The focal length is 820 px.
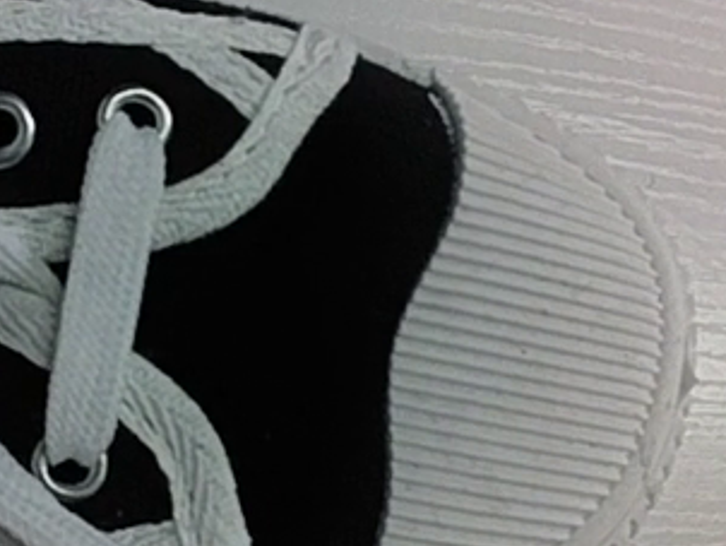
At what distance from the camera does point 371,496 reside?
0.093 metres

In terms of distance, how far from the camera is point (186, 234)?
0.089 m

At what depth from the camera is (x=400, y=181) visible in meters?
0.098

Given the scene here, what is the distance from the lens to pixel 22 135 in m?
0.082

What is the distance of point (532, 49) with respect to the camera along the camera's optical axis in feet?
0.505

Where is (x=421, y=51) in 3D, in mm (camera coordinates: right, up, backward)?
(12, 41, -149)

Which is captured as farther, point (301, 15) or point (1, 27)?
point (301, 15)

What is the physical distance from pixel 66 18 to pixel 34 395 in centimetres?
4.2

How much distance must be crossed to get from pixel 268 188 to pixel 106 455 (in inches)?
1.37

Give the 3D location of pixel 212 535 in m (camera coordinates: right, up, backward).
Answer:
(-0.016, -0.028, -0.084)

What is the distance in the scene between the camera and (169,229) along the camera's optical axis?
0.290ft

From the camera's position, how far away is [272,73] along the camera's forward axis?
0.094 meters

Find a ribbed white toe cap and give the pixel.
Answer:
(530, 422)

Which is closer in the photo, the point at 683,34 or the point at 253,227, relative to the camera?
the point at 253,227

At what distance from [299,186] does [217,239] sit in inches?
0.45

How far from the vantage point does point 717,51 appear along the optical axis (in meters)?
0.164

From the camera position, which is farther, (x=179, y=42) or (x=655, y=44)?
(x=655, y=44)
